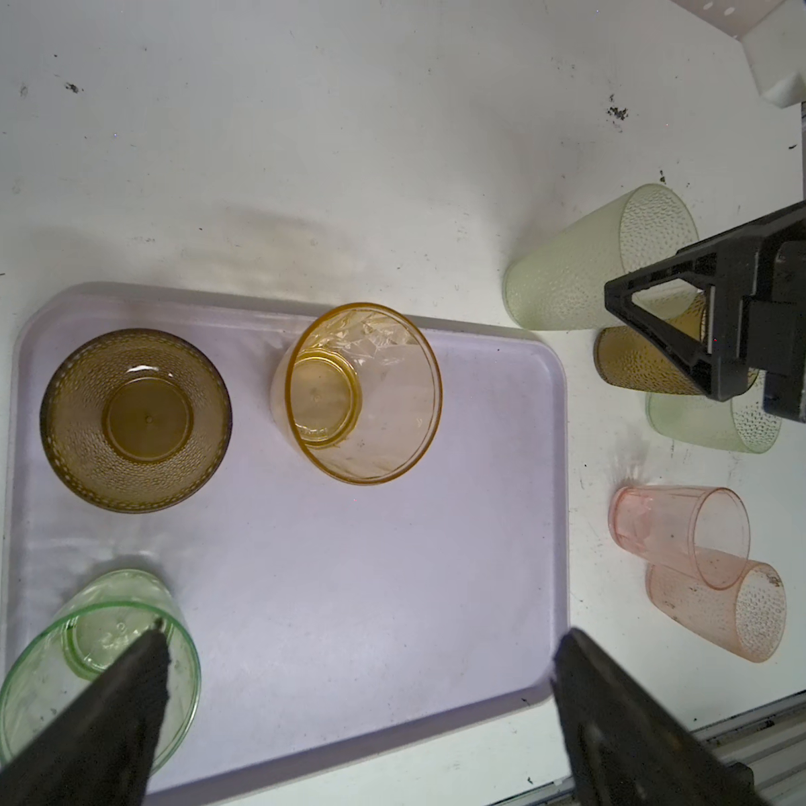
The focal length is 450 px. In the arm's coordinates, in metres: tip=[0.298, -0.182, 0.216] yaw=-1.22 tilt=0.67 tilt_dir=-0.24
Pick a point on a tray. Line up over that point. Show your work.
Tray: at (373, 606)
Where the gripper would land: (220, 506)
Gap right in the picture ≈ 0.104 m
Gap up in the picture ≈ -0.070 m
Picture right, in the arm's axes = (cos(yaw), sin(yaw)) = (cos(-1.22), sin(-1.22)) = (0.344, -0.939)
Picture up, in the arm's axes = (-sin(yaw), cos(yaw)) = (0.939, 0.344)
Move = gap right · picture right + gap up · picture up = 0.104 · (0.344, -0.939) + (-0.070) · (0.939, 0.344) = (-0.030, -0.122) m
Target = tip + move = (0.298, -0.182) + (-0.030, -0.122) = (0.268, -0.304) m
Length of the move = √((-0.030)² + (-0.122)²) = 0.126 m
Lined up before the move (within 0.02 m)? 0.126 ≥ 0.02, so no
